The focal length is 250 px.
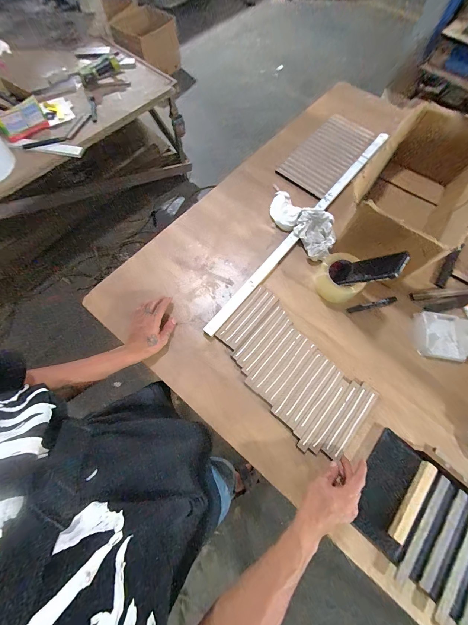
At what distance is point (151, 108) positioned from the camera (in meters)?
1.332

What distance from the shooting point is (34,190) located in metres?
1.253

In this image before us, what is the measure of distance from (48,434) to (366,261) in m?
0.644

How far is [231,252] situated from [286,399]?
0.398 meters

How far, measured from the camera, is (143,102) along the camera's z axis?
52.95 inches

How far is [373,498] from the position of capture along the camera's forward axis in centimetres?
48.8

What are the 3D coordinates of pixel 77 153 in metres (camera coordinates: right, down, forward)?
(-0.702, -0.712, 1.132)

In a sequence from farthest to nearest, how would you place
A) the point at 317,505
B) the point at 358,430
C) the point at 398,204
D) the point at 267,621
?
the point at 398,204
the point at 358,430
the point at 317,505
the point at 267,621

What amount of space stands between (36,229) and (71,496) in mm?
1667

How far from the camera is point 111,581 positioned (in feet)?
0.628

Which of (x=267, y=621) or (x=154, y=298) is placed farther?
(x=154, y=298)

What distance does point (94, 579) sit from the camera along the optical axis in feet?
0.588

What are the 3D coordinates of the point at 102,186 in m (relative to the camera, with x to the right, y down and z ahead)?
(-0.790, -0.761, 1.524)

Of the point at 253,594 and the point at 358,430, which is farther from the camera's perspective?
the point at 358,430

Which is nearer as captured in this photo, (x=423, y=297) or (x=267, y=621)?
(x=267, y=621)

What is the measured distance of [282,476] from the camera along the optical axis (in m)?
0.496

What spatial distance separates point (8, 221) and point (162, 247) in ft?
3.808

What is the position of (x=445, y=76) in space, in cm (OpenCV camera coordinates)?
(152.5, -169.6, 182.0)

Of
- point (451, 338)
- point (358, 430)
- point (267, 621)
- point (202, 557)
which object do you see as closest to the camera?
point (267, 621)

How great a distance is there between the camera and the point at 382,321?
631mm

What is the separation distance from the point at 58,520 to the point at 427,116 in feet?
3.569

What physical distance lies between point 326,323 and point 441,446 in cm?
33.7

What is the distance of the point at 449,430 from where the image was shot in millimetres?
539
